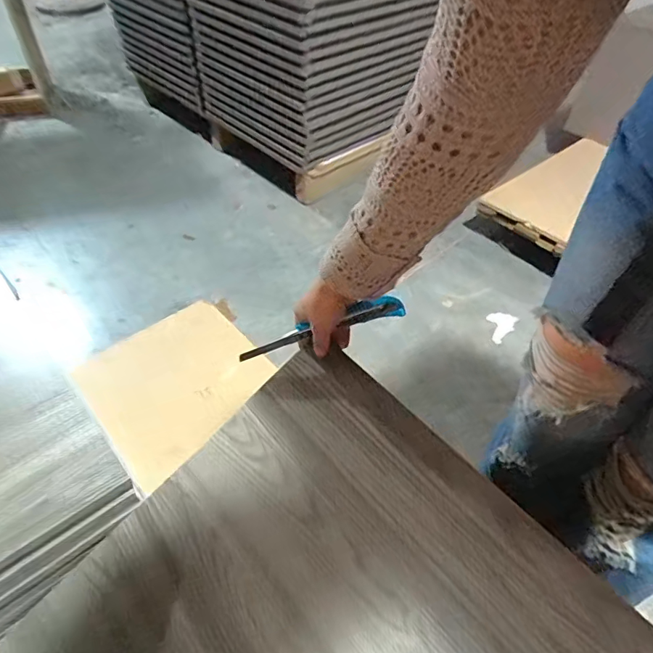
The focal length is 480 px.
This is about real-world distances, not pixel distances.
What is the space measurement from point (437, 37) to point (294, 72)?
136.1 centimetres

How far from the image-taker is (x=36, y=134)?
2069mm

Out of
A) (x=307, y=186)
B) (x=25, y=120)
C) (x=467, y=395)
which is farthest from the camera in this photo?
(x=25, y=120)

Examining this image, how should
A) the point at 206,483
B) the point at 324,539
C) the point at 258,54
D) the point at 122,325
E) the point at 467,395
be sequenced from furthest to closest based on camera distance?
the point at 258,54
the point at 122,325
the point at 467,395
the point at 206,483
the point at 324,539

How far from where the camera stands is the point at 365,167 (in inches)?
72.92

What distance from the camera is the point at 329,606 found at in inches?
19.01

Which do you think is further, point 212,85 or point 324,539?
point 212,85

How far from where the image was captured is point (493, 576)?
1.547 ft

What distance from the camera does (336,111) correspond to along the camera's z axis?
169.5 centimetres

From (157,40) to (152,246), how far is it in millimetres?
823

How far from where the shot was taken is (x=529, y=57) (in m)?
0.256

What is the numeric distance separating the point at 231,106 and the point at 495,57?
175.7 cm

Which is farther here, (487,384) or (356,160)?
(356,160)

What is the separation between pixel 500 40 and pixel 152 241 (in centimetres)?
151.8

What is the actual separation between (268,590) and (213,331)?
0.709 meters

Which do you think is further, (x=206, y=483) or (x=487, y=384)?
(x=487, y=384)

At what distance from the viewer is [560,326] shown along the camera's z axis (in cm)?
51.6

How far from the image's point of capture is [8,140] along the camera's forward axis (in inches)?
79.34

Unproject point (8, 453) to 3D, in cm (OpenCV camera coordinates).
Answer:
(-37.6, 15.0, 57.2)

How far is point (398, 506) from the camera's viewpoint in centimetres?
51.8

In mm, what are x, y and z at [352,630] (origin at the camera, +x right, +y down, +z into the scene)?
(25, 296, 471)

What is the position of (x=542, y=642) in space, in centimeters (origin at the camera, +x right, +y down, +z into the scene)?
(19.4, 28.5, 43.5)

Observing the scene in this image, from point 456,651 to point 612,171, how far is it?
0.475m
